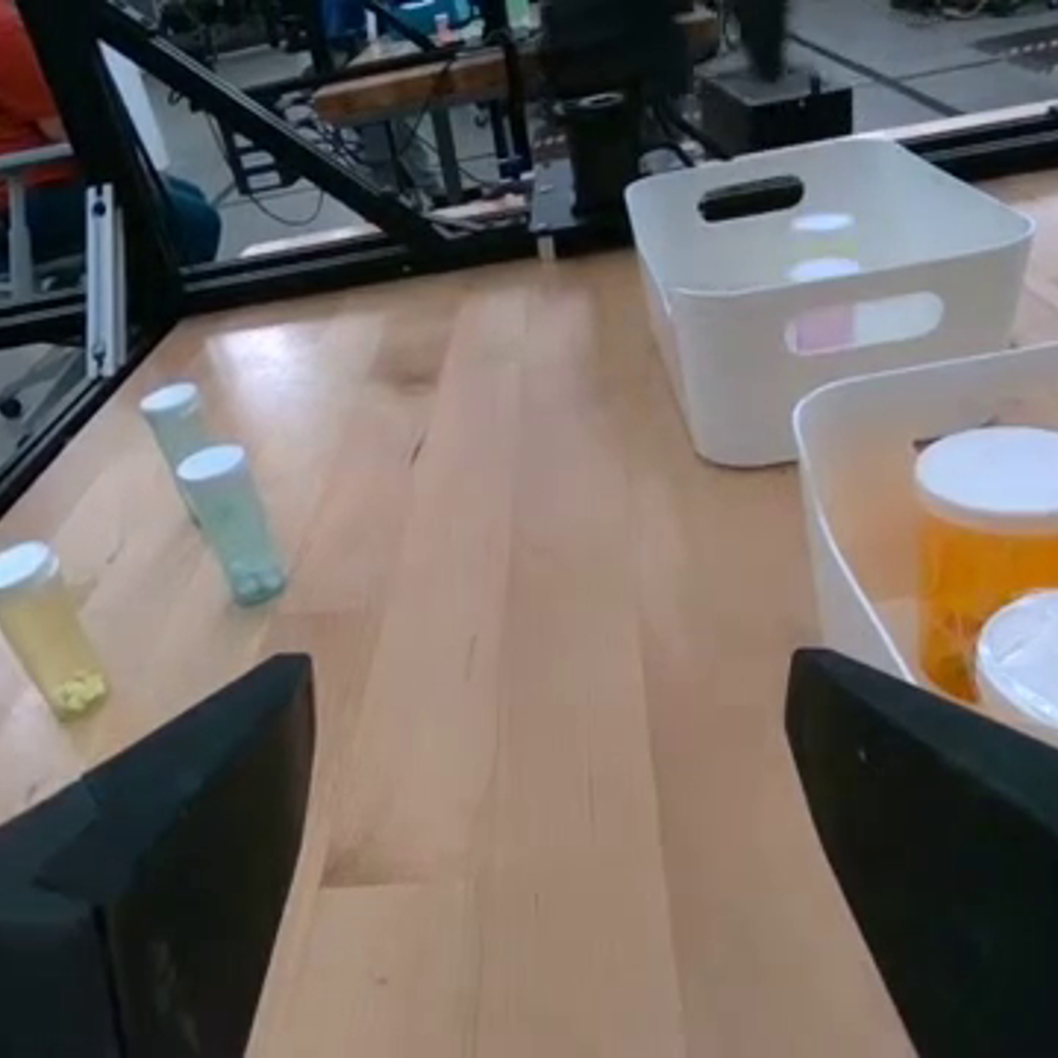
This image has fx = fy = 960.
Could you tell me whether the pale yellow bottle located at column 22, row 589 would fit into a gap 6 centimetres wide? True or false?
True.
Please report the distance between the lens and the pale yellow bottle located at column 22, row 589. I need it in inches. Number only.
12.6
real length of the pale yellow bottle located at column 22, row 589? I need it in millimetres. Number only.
67
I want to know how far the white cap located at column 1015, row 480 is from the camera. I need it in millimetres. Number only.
242
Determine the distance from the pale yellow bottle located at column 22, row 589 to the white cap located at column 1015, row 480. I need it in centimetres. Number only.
30.2
